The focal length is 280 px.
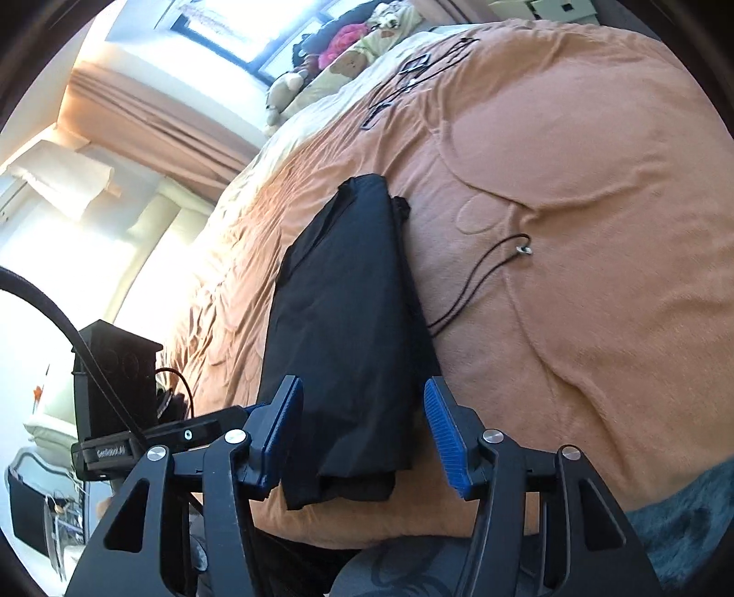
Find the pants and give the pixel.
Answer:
(348,312)

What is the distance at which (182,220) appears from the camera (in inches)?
54.83

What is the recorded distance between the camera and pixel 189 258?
1356mm

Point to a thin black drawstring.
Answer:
(477,285)

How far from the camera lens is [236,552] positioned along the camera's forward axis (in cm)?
4.1

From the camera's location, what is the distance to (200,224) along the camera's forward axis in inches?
58.07

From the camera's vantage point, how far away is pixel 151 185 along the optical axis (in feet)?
4.08

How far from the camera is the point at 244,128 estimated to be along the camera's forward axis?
1273 mm

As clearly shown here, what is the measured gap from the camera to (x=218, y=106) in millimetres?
1125

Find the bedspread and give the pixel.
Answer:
(596,229)
